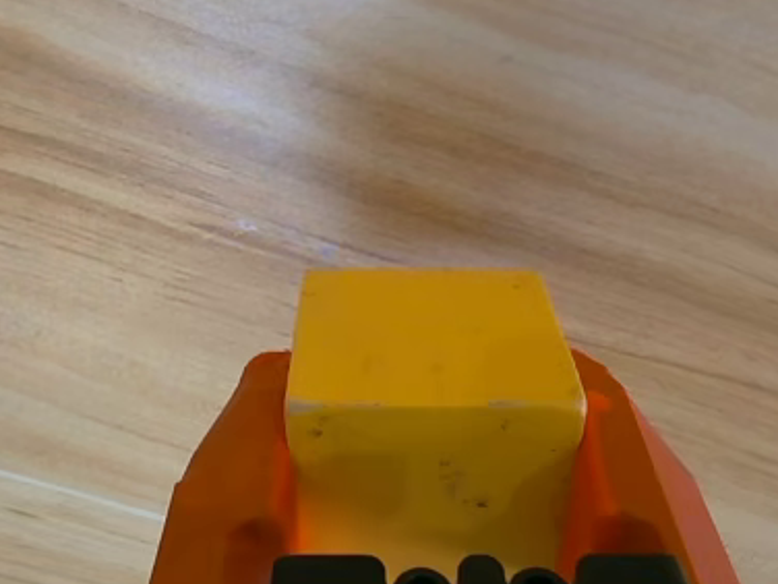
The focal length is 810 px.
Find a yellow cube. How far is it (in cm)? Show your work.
Pixel: (437, 404)
Opposite edges: (286, 423), (582, 423)
Span in pixels = 582 - 286 = 296 px
Physical span ≈ 4.1 cm
Distance from the camera = focal length · physical span / span in pixels = 810 · 4.1 / 296 = 11.2 cm
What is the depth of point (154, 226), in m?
0.194
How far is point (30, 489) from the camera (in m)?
0.238
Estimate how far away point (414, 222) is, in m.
0.192
